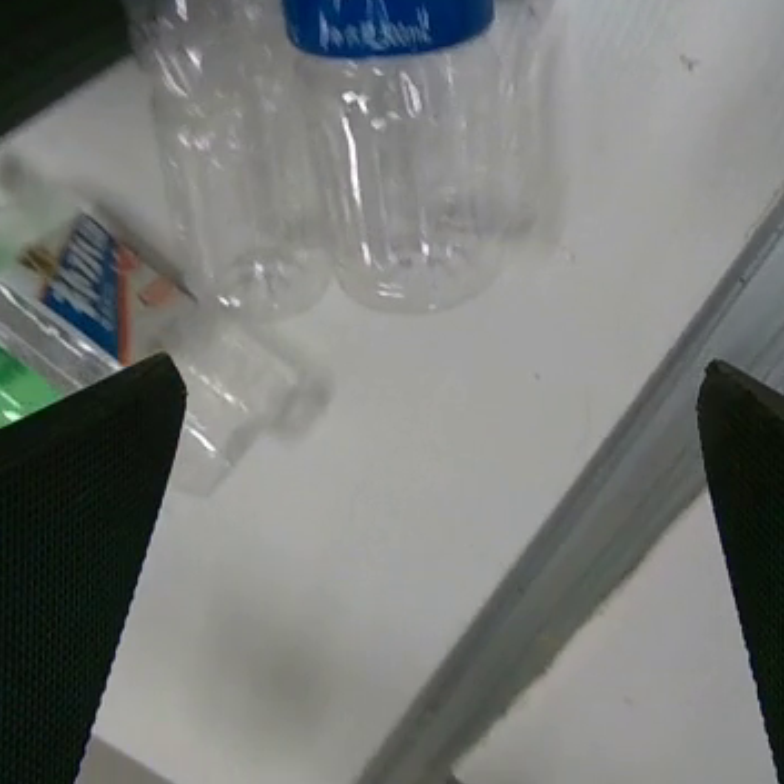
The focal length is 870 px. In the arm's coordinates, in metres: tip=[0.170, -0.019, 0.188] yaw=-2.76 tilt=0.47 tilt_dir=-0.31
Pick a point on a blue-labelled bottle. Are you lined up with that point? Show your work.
Blue-labelled bottle: at (385, 16)
Spot straight below the gripper: (653, 41)
Error right in the image ~ -0.068 m
Error up in the image ~ 0.016 m
Image right, in the arm's axes = (cos(yaw), sin(yaw)) = (cos(-2.76), sin(-2.76)) = (-0.928, -0.372)
Image up, in the arm's axes = (-sin(yaw), cos(yaw)) = (0.372, -0.928)
Move = error right * image right + error up * image up = -0.068 * (-0.928, -0.372) + 0.016 * (0.372, -0.928) = (0.069, 0.010) m
Goal = tip + move = (0.170, -0.019) + (0.069, 0.010) = (0.239, -0.009) m
Distance to move = sqrt(0.069**2 + 0.010**2) = 0.070 m
Lined up (within 0.02 m)? 0.070 >= 0.02, so no
